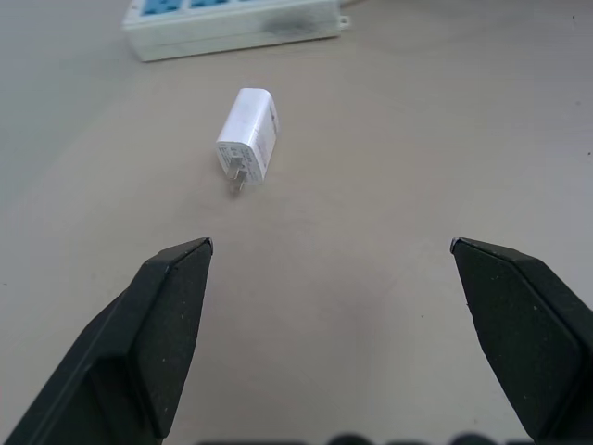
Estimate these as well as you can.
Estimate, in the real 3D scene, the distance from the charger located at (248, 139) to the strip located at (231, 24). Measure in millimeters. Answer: 135 mm.
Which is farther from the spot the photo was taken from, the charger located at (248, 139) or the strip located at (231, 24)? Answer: The strip.
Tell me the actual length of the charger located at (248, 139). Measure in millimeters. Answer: 60 mm.
